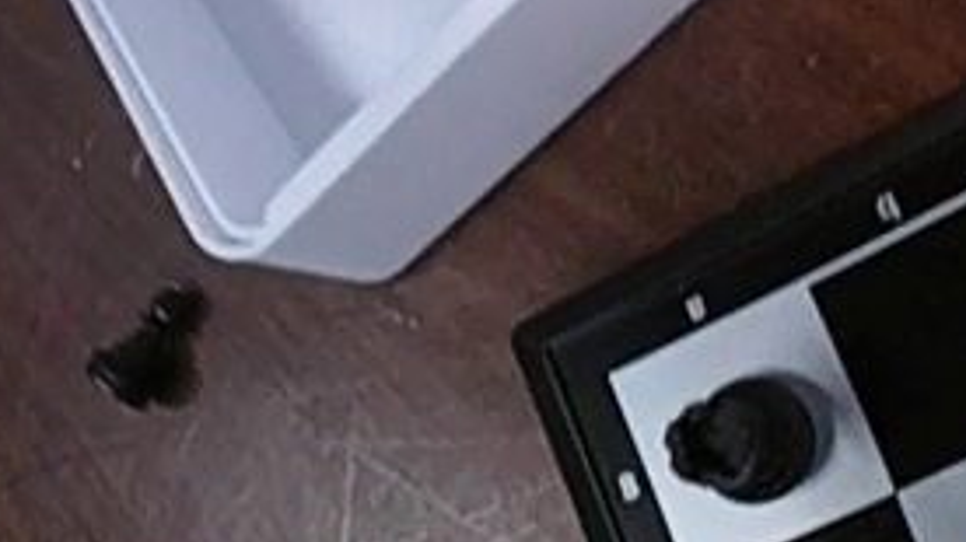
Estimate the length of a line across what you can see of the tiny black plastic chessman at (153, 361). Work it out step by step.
Actual size ≈ 2.6 cm
Endpoints: (114, 397), (205, 315)
Size in the image = √((205 − 114)² + (397 − 315)²) = 122 px
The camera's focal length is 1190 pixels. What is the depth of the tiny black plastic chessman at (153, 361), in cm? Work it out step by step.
Depth = focal length × actual size ÷ size in the image = 1190 × 2.6 ÷ 122 = 25.4 cm
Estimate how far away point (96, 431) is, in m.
0.26
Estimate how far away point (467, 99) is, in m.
0.18
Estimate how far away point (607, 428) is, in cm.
17.4
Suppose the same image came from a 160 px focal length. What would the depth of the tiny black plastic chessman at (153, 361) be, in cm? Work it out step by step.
Depth = focal length × actual size ÷ size in the image = 160 × 2.6 ÷ 122 = 3.4 cm
